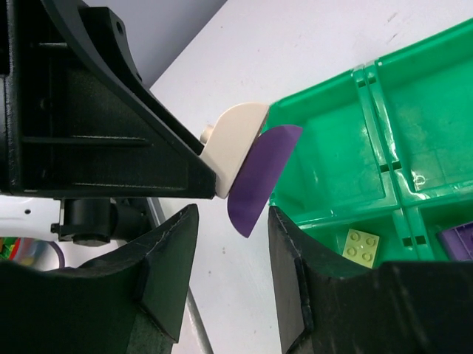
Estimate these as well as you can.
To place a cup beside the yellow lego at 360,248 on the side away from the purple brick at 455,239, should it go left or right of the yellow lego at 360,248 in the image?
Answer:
Left.
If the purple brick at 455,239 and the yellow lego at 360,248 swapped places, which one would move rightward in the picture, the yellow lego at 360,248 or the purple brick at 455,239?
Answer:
The yellow lego.
